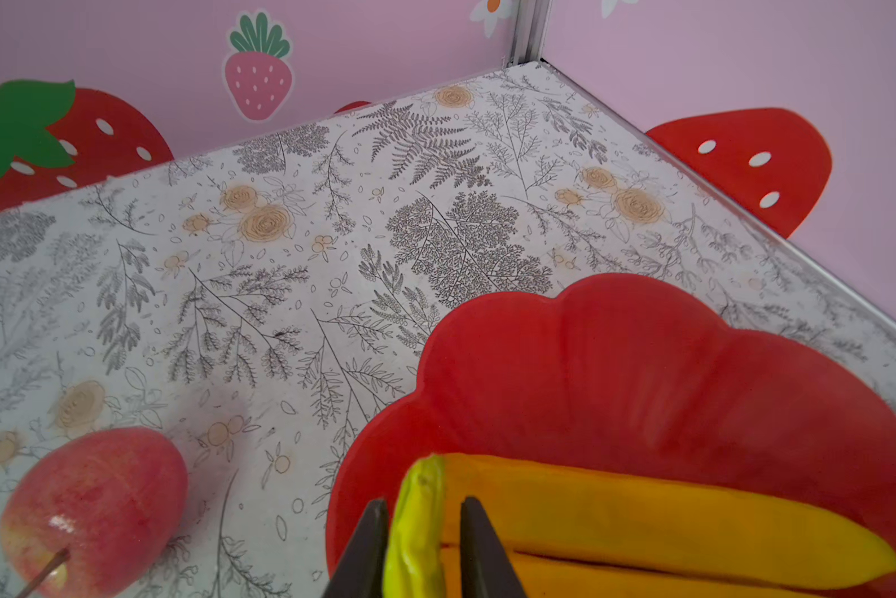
Prompt: Horizontal alignment with the red flower-shaped fruit bowl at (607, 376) requires moving which way, left or right?
Response: right

Prompt: Current distance from fingertips to the small red-pink apple in cm?
Response: 13.3

Prompt: From the tips of the fingers, how far forward along the approach axis is the red flower-shaped fruit bowl in cm?
Response: 10.9

